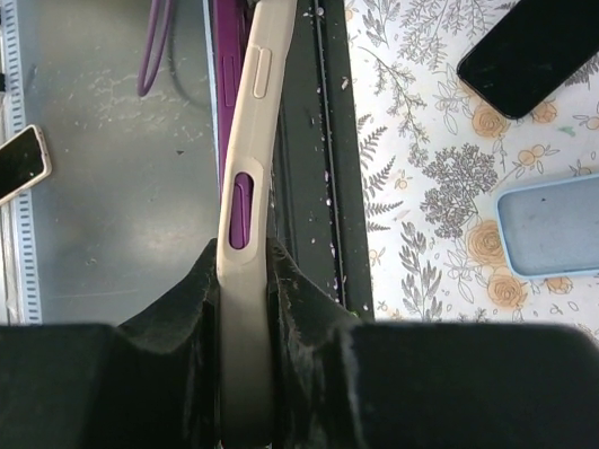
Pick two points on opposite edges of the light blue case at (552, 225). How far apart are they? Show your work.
True size ≈ 7.6 cm
Edge pixels: (550, 182), (556, 275)
Apparent size = √((556 - 550)² + (275 - 182)²) = 93 px
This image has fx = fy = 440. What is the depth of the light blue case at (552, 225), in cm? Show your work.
Depth = focal length · true size / apparent size = 440 · 7.6 / 93 = 36.0 cm
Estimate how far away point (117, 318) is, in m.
0.58
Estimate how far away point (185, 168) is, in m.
0.53
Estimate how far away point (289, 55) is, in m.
0.46
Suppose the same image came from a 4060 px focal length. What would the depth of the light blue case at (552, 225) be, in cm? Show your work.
Depth = focal length · true size / apparent size = 4060 · 7.6 / 93 = 331.8 cm
